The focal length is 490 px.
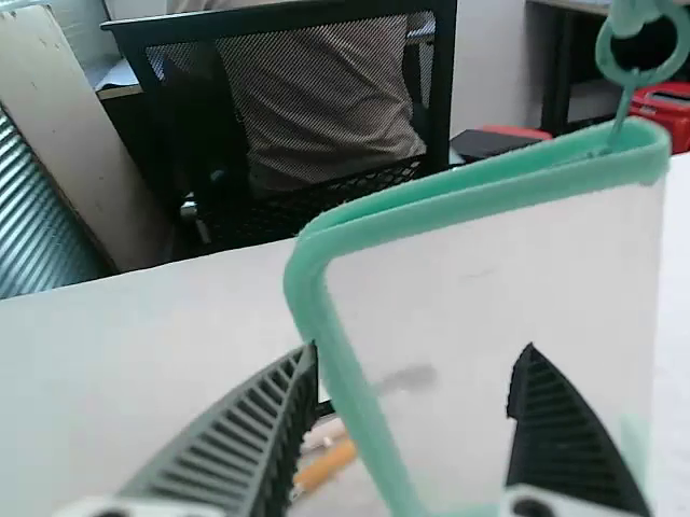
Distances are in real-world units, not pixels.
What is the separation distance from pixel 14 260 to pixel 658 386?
0.961 meters

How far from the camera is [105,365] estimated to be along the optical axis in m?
0.420

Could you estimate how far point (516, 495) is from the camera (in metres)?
0.076

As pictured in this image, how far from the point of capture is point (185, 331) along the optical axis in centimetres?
44.4

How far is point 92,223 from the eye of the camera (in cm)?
106.1

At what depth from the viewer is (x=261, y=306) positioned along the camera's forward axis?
18.07 inches

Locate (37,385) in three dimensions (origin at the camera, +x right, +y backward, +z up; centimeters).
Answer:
(-26.1, -41.2, -10.7)

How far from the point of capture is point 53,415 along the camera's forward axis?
0.382 m

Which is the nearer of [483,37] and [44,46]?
[44,46]

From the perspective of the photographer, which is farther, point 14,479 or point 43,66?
point 43,66

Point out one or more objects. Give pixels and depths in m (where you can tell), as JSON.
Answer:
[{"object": "orange pencil", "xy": [323, 464], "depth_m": 0.309}, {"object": "black mesh chair", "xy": [313, 117]}]

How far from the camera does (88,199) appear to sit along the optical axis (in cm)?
105.6

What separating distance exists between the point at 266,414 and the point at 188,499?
24 millimetres

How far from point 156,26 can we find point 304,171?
0.968 feet

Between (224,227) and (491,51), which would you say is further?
(491,51)

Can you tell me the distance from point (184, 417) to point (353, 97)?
546 mm

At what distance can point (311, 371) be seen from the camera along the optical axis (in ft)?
0.402

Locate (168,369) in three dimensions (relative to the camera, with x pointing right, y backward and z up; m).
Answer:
(-0.147, -0.404, -0.092)
